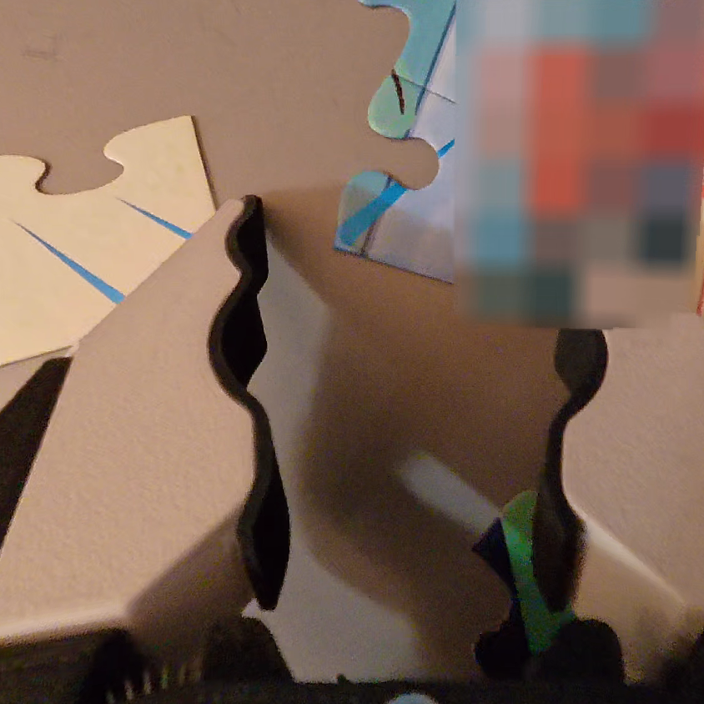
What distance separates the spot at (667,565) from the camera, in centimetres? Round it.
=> 7
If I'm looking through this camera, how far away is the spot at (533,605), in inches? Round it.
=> 6
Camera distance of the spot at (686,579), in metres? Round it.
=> 0.06
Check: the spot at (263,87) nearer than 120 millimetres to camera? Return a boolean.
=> False
